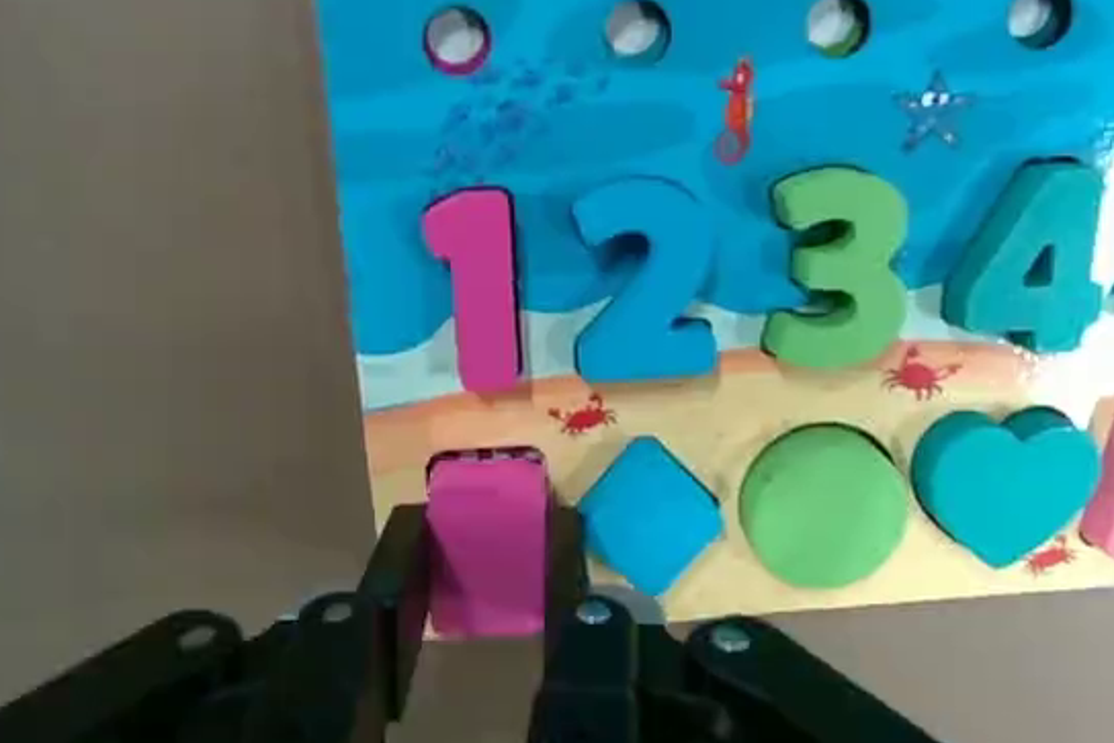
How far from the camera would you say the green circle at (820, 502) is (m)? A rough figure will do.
0.17 meters

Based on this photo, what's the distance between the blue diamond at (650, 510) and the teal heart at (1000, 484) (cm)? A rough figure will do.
7 centimeters

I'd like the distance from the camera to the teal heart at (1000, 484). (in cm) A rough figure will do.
17 centimeters

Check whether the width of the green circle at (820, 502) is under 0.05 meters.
yes

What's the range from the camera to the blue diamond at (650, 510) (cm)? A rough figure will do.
16 centimeters

